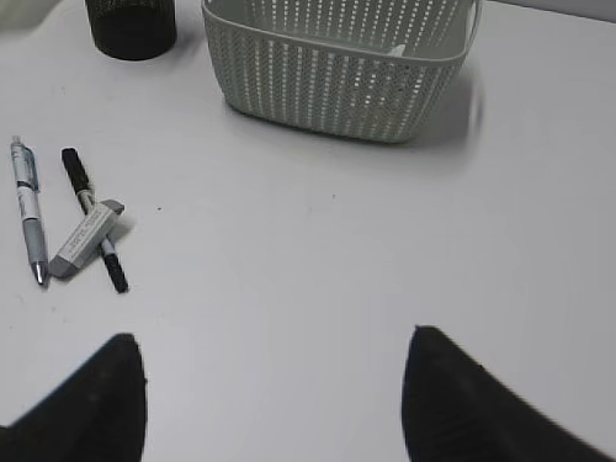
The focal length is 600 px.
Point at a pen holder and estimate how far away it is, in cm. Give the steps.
Position in the image: (129, 9)
Endpoints: (89, 19), (174, 19)
Size in pixels = 174 − 89 = 85 px
Actual size ≈ 7.2 cm
Distance from the camera = focal length × actual size / size in pixels = 600 × 7.2 / 85 = 50.8 cm
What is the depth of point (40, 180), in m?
0.445
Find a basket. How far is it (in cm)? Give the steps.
Position in the image: (340, 57)
Endpoints: (212, 60), (463, 60)
Size in pixels = 463 − 212 = 251 px
Actual size ≈ 18.6 cm
Distance from the camera = focal length × actual size / size in pixels = 600 × 18.6 / 251 = 44.5 cm
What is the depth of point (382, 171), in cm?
47.2
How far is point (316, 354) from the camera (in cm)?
37.0
